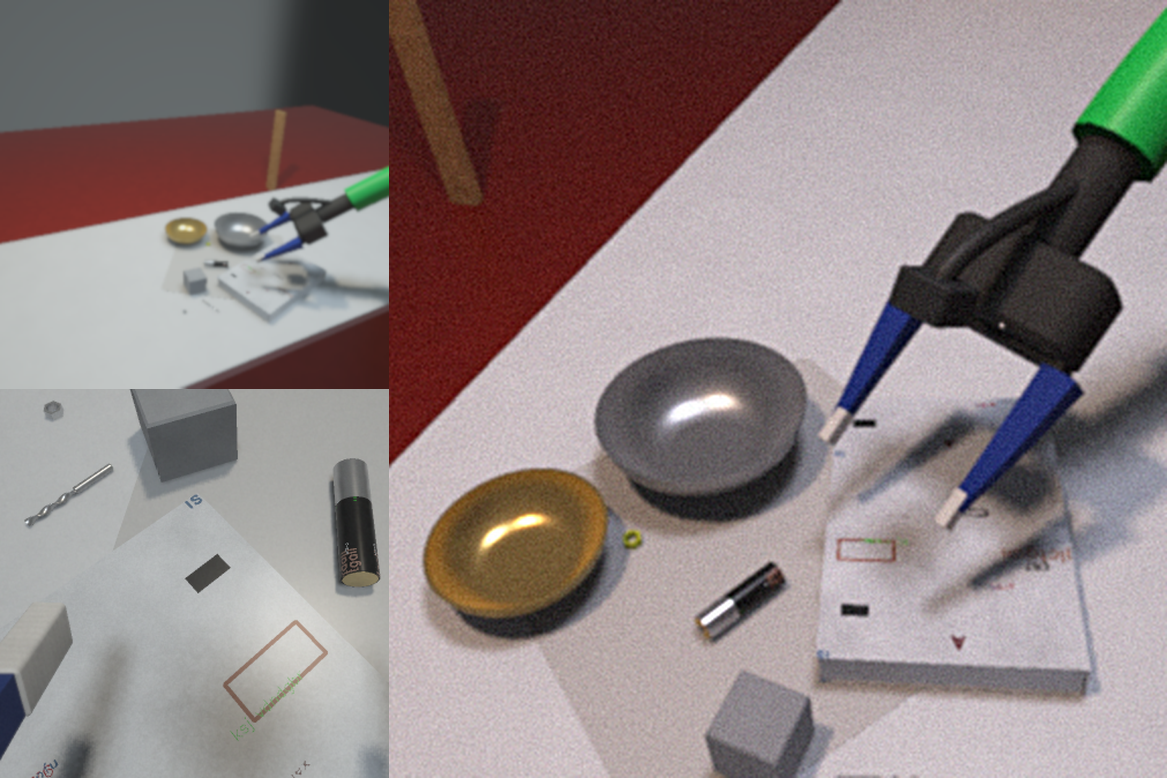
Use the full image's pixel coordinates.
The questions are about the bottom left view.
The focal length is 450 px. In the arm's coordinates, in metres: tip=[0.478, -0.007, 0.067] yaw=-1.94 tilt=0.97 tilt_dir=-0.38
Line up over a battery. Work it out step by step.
Battery: at (354, 524)
Spot straight below the gripper: (253, 686)
Offset right in the picture ≈ 0.047 m
Offset up in the picture ≈ 0.077 m
Picture right, in the arm's axes = (cos(yaw), sin(yaw)) = (cos(-1.94), sin(-1.94)) = (-0.361, -0.933)
Picture up, in the arm's axes = (-sin(yaw), cos(yaw)) = (0.933, -0.361)
Move = offset right · picture right + offset up · picture up = 0.047 · (-0.361, -0.933) + 0.077 · (0.933, -0.361) = (0.055, -0.072) m
New position = tip + move = (0.478, -0.007) + (0.055, -0.072) = (0.533, -0.079) m
Distance to move = √(0.055² + (-0.072)²) = 0.091 m
Lined up to begin with (within 0.02 m)? 0.091 ≥ 0.02, so no
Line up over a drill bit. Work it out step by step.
Drill bit: at (72, 493)
Spot straight below the gripper: (253, 686)
Offset right in the picture ≈ -0.098 m
Offset up in the picture ≈ 0.101 m
Picture right, in the arm's axes = (cos(yaw), sin(yaw)) = (cos(-1.94), sin(-1.94)) = (-0.361, -0.933)
Picture up, in the arm's axes = (-sin(yaw), cos(yaw)) = (0.933, -0.361)
Move = offset right · picture right + offset up · picture up = -0.098 · (-0.361, -0.933) + 0.101 · (0.933, -0.361) = (0.130, 0.055) m
New position = tip + move = (0.478, -0.007) + (0.130, 0.055) = (0.608, 0.048) m
Distance to move = √(0.130² + 0.055²) = 0.141 m
Lined up to begin with (within 0.02 m)? 0.141 ≥ 0.02, so no
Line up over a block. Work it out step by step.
Block: at (184, 412)
Spot straight below the gripper: (253, 686)
Offset right in the picture ≈ -0.035 m
Offset up in the picture ≈ 0.121 m
Picture right, in the arm's axes = (cos(yaw), sin(yaw)) = (cos(-1.94), sin(-1.94)) = (-0.361, -0.933)
Picture up, in the arm's axes = (-sin(yaw), cos(yaw)) = (0.933, -0.361)
Move = offset right · picture right + offset up · picture up = -0.035 · (-0.361, -0.933) + 0.121 · (0.933, -0.361) = (0.126, -0.011) m
New position = tip + move = (0.478, -0.007) + (0.126, -0.011) = (0.604, -0.018) m
Distance to move = √(0.126² + (-0.011)²) = 0.126 m
Lined up to begin with (within 0.02 m)? 0.126 ≥ 0.02, so no
